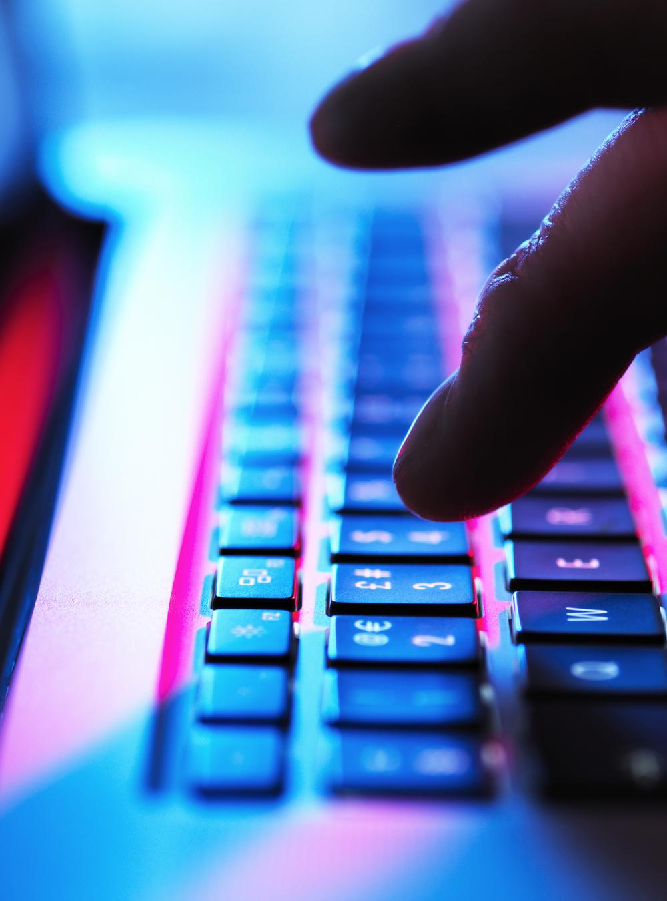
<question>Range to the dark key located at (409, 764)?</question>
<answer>0.135 metres</answer>
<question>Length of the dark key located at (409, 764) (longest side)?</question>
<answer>0.015 metres</answer>
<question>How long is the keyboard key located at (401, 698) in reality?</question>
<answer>0.016 metres</answer>
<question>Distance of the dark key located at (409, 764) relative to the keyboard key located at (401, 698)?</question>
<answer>0.008 metres</answer>
